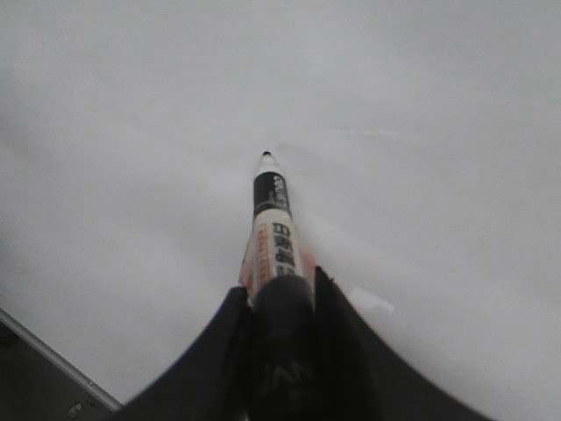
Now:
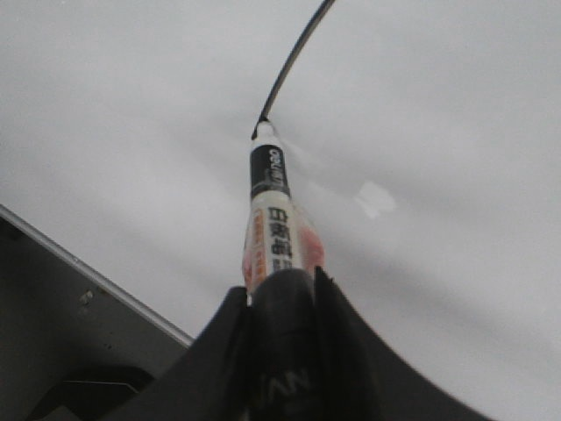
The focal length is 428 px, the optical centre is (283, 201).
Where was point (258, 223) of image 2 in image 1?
moved
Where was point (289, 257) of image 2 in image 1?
moved
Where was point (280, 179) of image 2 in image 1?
moved
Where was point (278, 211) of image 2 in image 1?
moved
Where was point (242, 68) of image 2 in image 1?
hidden
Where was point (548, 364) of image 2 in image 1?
out of view
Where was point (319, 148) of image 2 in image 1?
hidden
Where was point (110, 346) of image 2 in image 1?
out of view
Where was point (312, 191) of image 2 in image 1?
hidden
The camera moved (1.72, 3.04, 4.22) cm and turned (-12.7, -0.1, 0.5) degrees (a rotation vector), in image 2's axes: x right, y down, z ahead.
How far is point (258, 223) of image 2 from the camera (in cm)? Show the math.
In image 1: it moved, so can't triangulate
Depth ≈ 14.6 cm
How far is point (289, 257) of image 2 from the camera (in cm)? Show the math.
In image 1: it moved, so can't triangulate
Depth ≈ 13.2 cm
